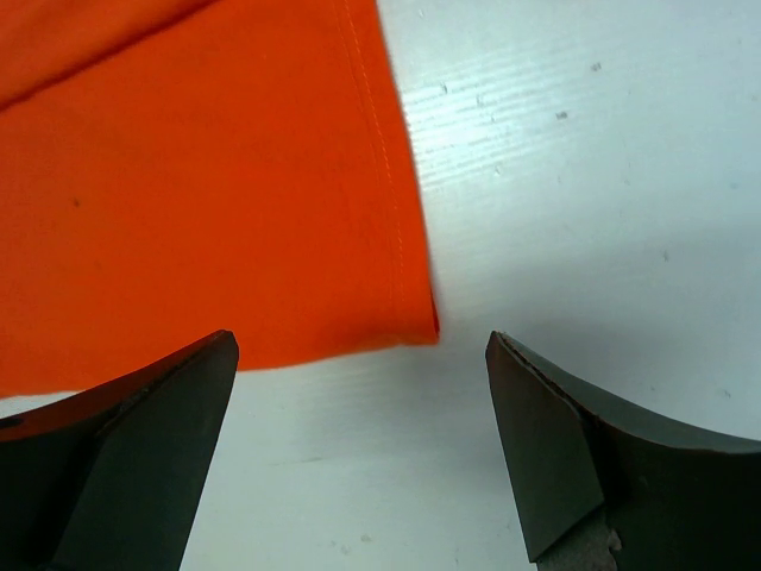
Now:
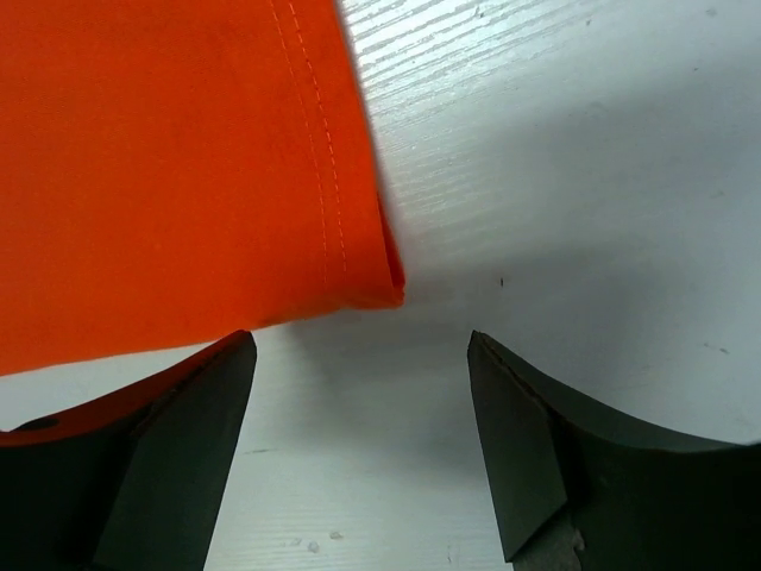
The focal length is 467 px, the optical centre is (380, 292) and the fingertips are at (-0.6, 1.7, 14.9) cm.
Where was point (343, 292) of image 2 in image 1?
[398, 332]
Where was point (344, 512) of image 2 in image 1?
[377, 516]
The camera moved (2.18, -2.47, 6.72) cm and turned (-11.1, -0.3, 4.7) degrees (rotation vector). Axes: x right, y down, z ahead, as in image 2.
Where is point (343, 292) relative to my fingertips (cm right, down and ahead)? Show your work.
Same point in image 1: (398, 332)
Lens distortion: small
Corrected for the turn = (398, 332) rotated by (11.1, 0.3, -4.7) degrees = (400, 240)
Disparity in x = 400 - 343 = 57 px
Pixels from centre = 400 - 380 = 20 px
Depth = (focal length * move right - pixels from centre * move ahead) / disparity = (467 * 2.18 - 20 * 6.72) / 57 = (1018.06 - 134.4) / 57 = 883.66 / 57 = 15.5 cm
Right of the camera = (x - centre x) * depth / focal length = (343 - 380) * 15.5 / 467 = -1.2 cm
Down from the camera = (y - centre y) * depth / focal length = (292 - 292) * 15.5 / 467 = 0.0 cm
From the fingertips = (right, down, depth) - fingertips = (-1.2, 0.0, 15.5) - (-0.6, 1.7, 14.9) = (-0.6, -1.7, 0.6) cm
Between the fingers? no
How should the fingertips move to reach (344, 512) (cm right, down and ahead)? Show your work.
Same point in image 1: (377, 516)
Lens distortion: small
Corrected for the turn = (377, 516) rotated by (11.1, 0.3, -4.7) degrees = (393, 413)
Disparity in y = 413 - 512 = -99 px
Pixels from centre = 413 - 292 = 121 px
Depth = (focal length * move down - pixels from centre * move ahead) / disparity = (467 * (-2.47) - 121 * 6.72) / (-99) = (-1153.49 - 813.12) / (-99) = -1966.61 / (-99) = 19.9 cm
Right of the camera = (x - centre x) * depth / focal length = (344 - 380) * 19.9 / 467 = -1.5 cm
Down from the camera = (y - centre y) * depth / focal length = (512 - 292) * 19.9 / 467 = 9.4 cm
From the fingertips = (right, down, depth) - fingertips = (-1.5, 9.4, 19.9) - (-0.6, 1.7, 14.9) = (-0.9, 7.7, 5.0) cm
Between the fingers? no
